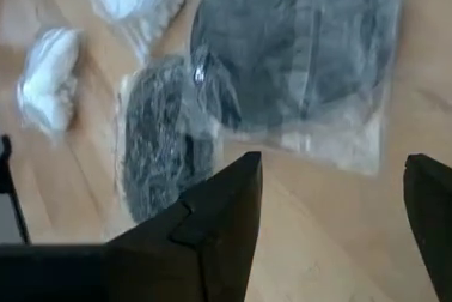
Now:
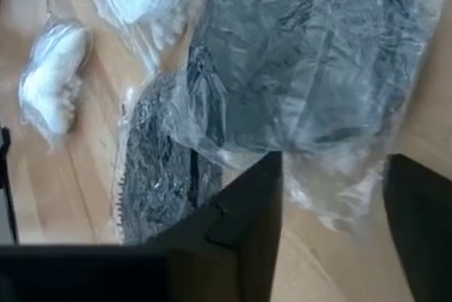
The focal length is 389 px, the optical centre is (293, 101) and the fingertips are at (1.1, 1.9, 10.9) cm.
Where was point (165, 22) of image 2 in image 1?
[152, 17]
